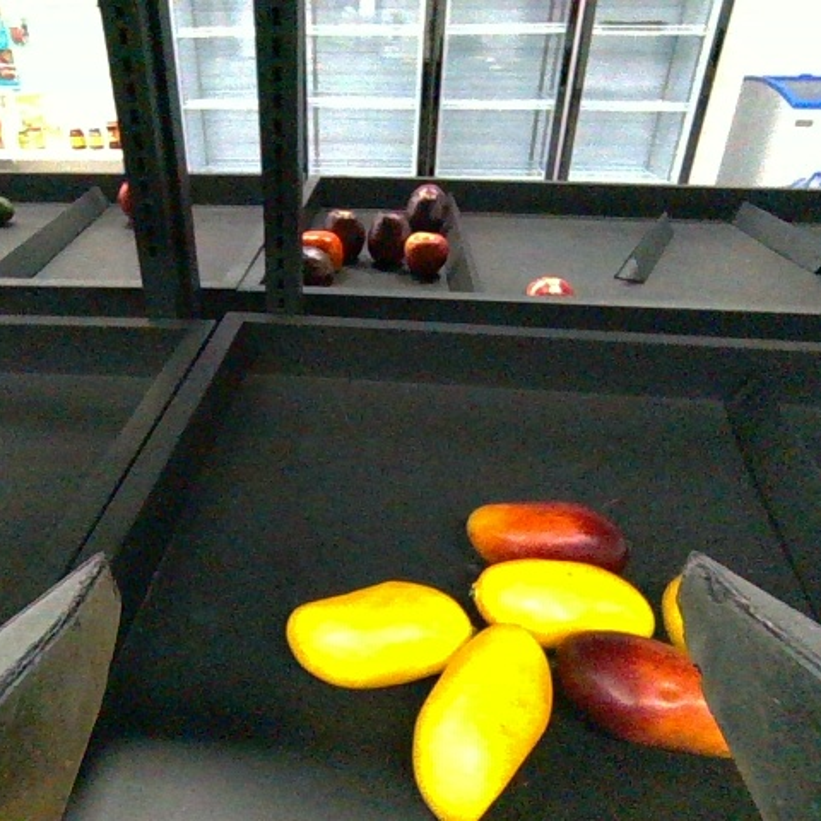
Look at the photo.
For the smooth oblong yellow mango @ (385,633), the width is 7 cm.
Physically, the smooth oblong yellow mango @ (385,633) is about 12 cm in length.
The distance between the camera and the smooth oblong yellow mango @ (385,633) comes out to 45 cm.
